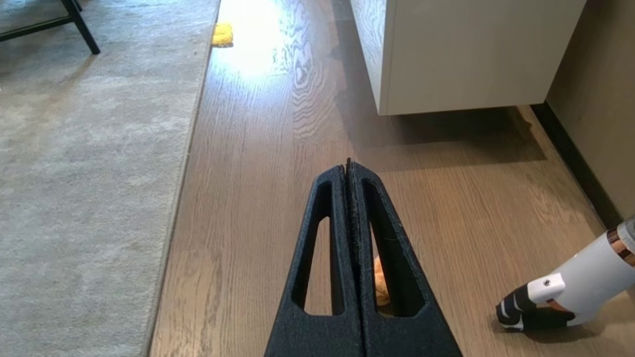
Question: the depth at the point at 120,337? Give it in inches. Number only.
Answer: 29.3

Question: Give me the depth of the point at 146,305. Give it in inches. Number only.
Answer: 31.0

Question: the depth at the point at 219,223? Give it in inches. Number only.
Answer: 36.4

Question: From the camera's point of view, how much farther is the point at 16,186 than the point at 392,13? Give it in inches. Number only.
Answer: 8.0

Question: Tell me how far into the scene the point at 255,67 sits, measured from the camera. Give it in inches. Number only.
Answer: 52.7

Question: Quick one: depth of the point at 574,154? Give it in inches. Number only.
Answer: 38.8

